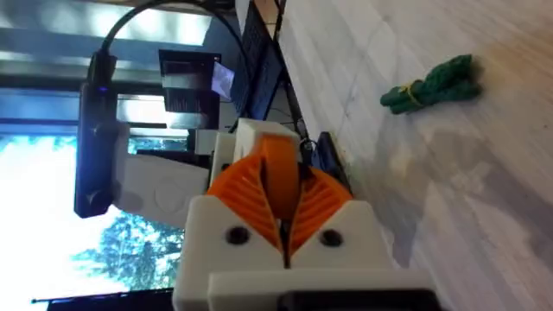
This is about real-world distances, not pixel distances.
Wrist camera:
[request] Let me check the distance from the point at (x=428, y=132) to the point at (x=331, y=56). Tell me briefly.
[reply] approx 26.3 cm
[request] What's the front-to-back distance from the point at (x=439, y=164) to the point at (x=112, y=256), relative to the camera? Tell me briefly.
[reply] Around 272.7 cm, I think.
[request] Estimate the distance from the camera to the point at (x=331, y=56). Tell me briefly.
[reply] Roughly 51.0 cm.
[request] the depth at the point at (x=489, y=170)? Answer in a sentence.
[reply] It's roughly 22.9 cm from the lens.
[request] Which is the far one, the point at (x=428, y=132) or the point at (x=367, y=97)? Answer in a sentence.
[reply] The point at (x=367, y=97), it's more distant.
